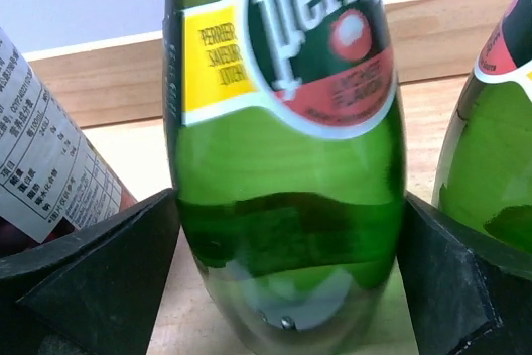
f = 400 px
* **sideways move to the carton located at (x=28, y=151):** 7 cm to the left
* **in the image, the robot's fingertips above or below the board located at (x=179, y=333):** above
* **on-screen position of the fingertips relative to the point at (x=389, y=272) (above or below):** above
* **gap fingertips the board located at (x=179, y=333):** 7 cm
